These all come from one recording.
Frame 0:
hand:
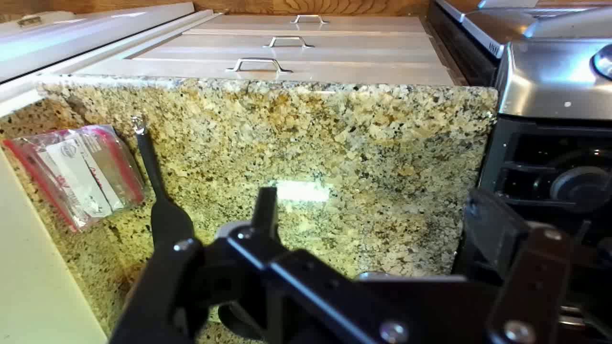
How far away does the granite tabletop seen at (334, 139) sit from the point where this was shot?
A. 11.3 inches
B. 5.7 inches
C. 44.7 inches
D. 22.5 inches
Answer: D
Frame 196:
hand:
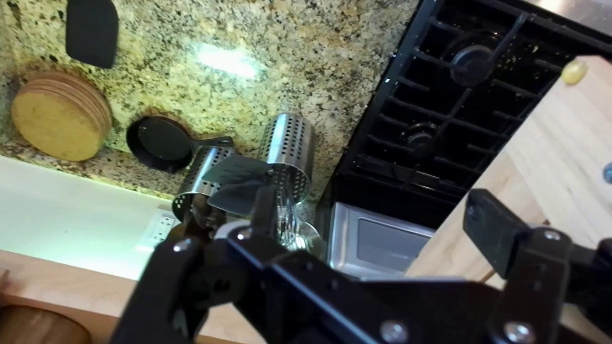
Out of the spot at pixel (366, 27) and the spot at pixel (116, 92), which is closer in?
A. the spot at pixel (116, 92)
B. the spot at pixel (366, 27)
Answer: B
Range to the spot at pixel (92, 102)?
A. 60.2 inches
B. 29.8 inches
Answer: B
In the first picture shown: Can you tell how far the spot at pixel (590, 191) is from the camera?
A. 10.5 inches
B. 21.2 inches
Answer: B
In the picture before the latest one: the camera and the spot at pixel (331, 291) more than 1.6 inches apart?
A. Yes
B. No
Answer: A
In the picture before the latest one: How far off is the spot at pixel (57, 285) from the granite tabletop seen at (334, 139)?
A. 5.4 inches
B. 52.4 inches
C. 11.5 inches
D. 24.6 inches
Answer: D
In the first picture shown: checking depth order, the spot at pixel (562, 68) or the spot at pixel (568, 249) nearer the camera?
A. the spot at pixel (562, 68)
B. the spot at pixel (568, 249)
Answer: B
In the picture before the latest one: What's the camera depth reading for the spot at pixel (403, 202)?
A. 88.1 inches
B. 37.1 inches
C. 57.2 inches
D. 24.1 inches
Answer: D
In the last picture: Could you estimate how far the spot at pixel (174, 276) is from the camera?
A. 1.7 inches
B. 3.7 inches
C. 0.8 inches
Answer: B
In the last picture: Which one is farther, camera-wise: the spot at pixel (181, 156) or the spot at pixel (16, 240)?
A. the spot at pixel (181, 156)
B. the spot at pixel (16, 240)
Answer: A
